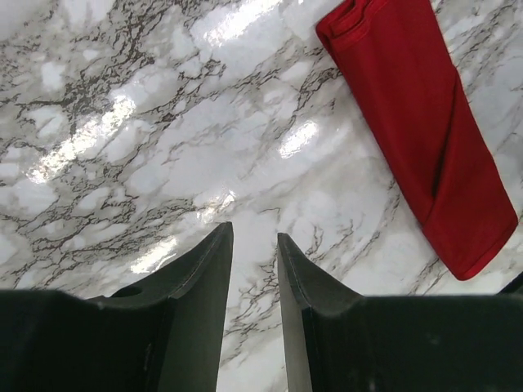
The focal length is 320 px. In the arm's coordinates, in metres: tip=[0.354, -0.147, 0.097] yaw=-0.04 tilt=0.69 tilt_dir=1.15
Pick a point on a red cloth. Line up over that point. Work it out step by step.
Red cloth: pixel (386, 44)
Spot straight below the gripper: (221, 201)
Error right in the picture ≈ 0.104 m
Error up in the picture ≈ 0.102 m
Picture right, in the arm's axes = (cos(yaw), sin(yaw)) = (cos(-0.04), sin(-0.04)) = (0.999, -0.040)
Picture up, in the arm's axes = (-sin(yaw), cos(yaw)) = (0.040, 0.999)
Move = error right × picture right + error up × picture up = 0.104 × (0.999, -0.040) + 0.102 × (0.040, 0.999) = (0.108, 0.098) m
New position = tip + move = (0.354, -0.147) + (0.108, 0.098) = (0.462, -0.049) m
Length of the move = √(0.108² + 0.098²) = 0.146 m
Lined up already (within 0.02 m)? 0.146 ≥ 0.02, so no
